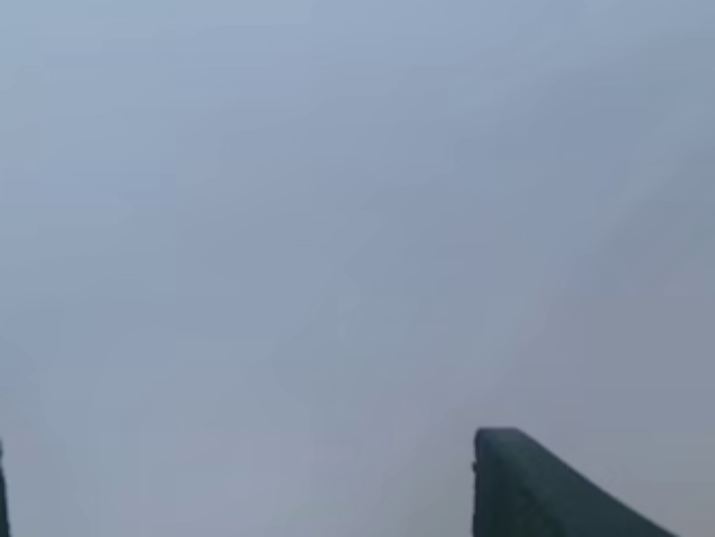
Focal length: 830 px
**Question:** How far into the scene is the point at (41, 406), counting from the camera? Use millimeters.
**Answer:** The camera is 340mm from the point at (41, 406).

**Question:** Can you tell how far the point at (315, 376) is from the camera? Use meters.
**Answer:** It's about 0.377m away.

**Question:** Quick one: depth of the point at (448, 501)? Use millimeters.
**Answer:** Somewhere near 436mm.

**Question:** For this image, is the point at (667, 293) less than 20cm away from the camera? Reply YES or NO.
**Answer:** NO

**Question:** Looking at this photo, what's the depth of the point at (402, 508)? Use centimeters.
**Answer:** I'd estimate 42.7cm.

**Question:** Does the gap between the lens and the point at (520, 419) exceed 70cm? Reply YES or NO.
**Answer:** NO

